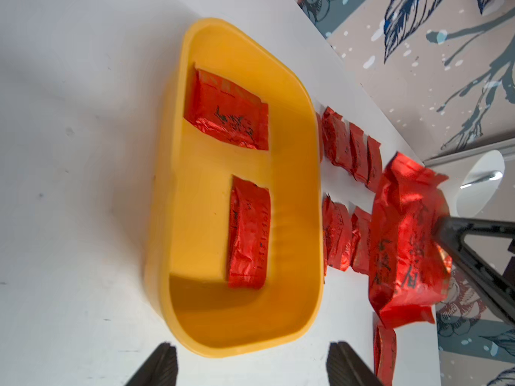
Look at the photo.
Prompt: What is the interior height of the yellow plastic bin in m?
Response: 0.062

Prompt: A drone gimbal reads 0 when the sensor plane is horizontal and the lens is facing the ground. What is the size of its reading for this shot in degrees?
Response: 44

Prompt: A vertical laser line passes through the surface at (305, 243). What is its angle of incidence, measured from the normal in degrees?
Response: 84

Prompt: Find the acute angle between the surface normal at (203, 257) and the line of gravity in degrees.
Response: 1

